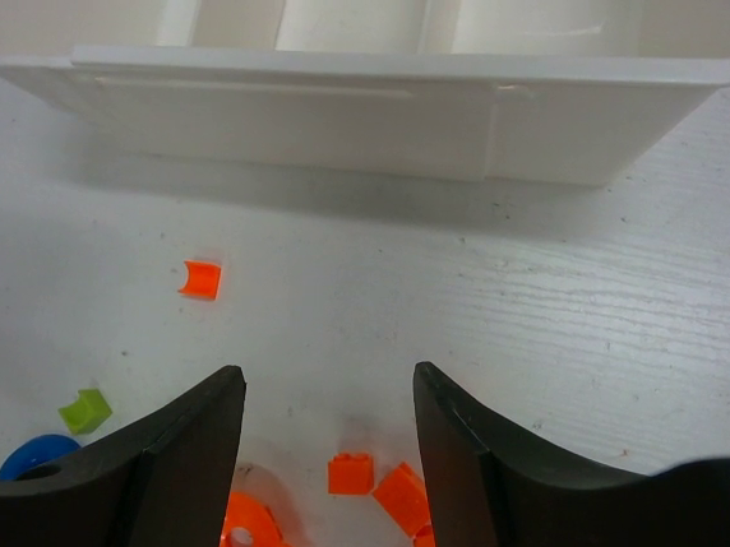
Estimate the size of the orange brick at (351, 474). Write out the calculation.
Real size: about 1.8 cm
Edge pixels: (328, 474), (373, 474)
Size in the image = 373 - 328 = 45 px
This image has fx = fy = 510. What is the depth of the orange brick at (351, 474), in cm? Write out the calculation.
Distance = focal length * real size / size in the image = 510 * 1.8 / 45 = 20.4 cm
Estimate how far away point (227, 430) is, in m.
0.13
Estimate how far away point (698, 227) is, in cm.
19.6
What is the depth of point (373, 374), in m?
0.22
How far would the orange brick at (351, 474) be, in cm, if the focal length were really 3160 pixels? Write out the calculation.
Distance = focal length * real size / size in the image = 3160 * 1.8 / 45 = 126.4 cm
